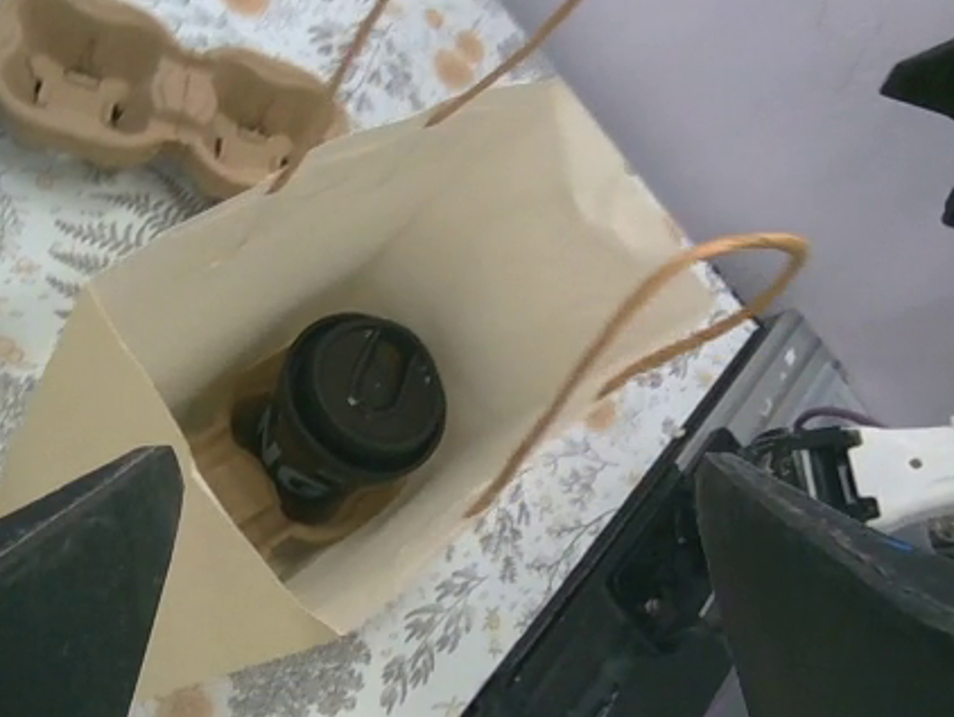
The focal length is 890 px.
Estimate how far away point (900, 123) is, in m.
0.706
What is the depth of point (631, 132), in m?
0.849
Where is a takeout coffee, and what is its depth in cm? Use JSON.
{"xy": [353, 417], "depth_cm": 41.8}
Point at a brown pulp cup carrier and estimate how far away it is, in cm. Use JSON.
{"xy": [87, 78], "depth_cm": 53.6}
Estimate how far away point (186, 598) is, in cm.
26.3
